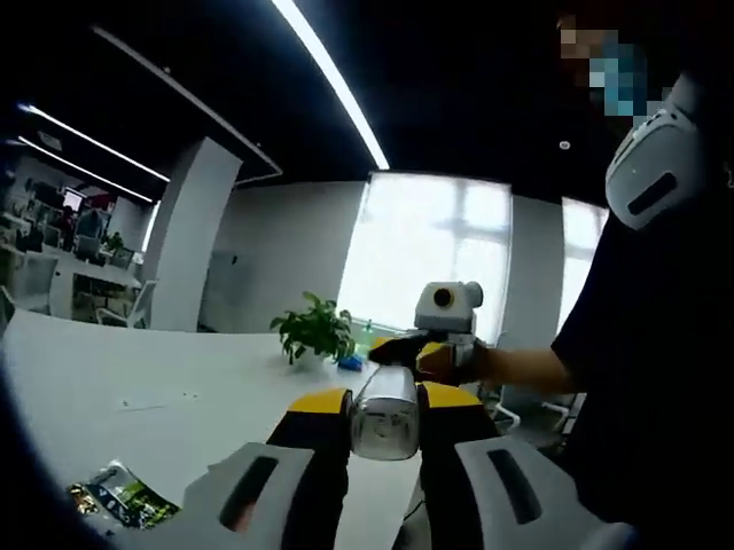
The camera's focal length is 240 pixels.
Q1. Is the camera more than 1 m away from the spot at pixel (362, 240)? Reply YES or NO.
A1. YES

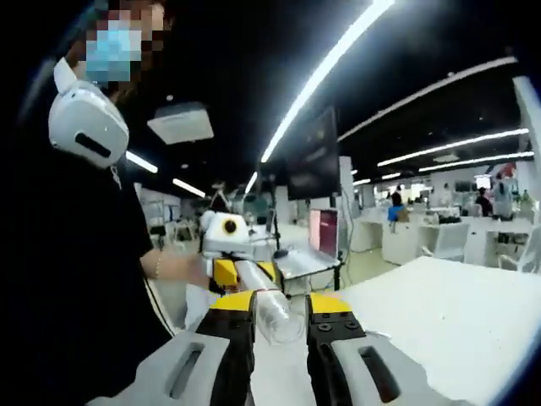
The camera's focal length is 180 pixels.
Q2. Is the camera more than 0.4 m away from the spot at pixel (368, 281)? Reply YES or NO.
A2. YES

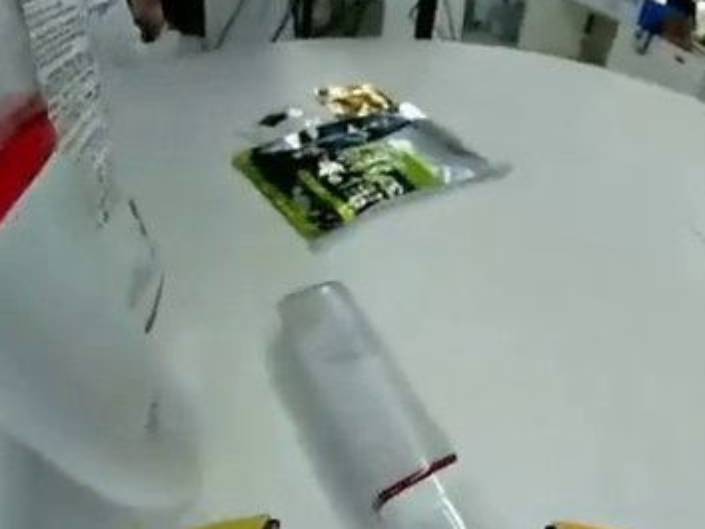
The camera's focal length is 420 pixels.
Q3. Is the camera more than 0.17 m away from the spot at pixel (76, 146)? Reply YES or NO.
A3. NO

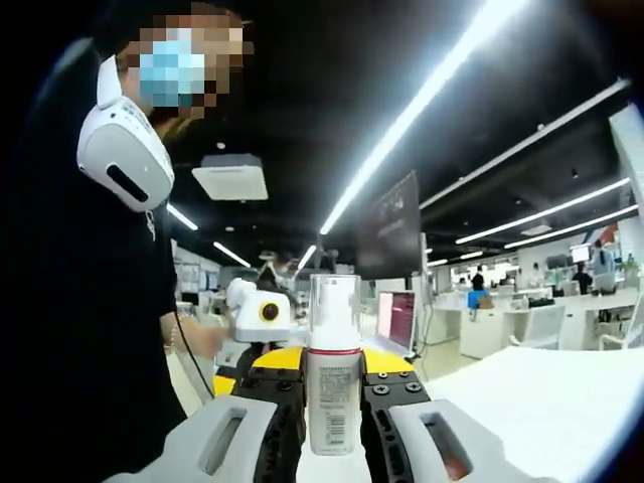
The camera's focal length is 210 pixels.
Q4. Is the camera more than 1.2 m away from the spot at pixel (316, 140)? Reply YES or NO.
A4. YES

